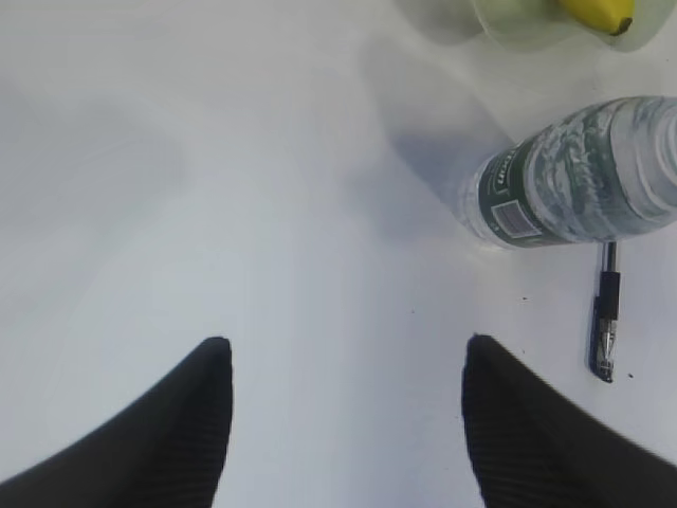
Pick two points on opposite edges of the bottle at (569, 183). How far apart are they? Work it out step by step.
Real size ~ 5.5 cm
Edges: (565, 119), (574, 241)
Size in pixels = sqrt((574 - 565)**2 + (241 - 119)**2) = 122 px
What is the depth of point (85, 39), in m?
0.30
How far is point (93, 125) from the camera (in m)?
0.30
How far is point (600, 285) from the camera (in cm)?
33.3
